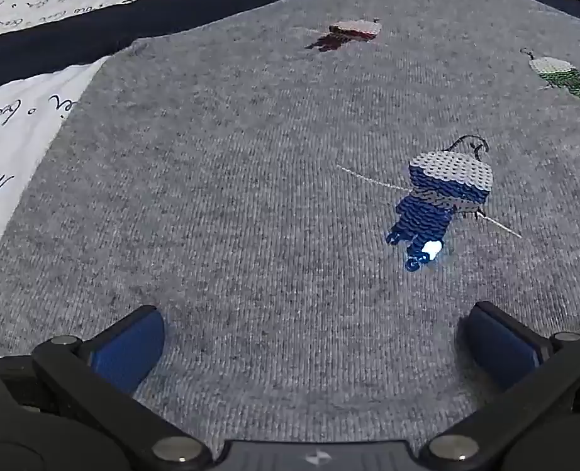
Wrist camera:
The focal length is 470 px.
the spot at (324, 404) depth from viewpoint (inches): 5
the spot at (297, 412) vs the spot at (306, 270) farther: spot at (306, 270)
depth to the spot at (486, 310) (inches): 5
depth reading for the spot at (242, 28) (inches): 13
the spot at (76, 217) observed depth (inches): 7
